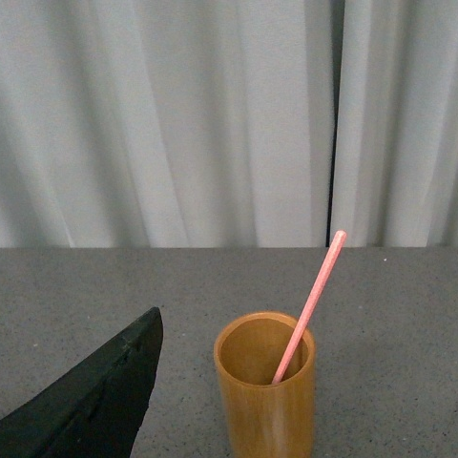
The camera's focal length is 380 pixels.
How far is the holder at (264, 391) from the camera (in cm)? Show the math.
Real size: about 7.3 cm
Edge pixels: (218, 384), (313, 384)
Size in pixels = 313 - 218 = 95 px
Depth = focal length * real size / size in pixels = 380 * 7.3 / 95 = 29.2 cm
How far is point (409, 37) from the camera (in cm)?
52.0
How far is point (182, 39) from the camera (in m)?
0.50
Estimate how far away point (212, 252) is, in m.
0.67
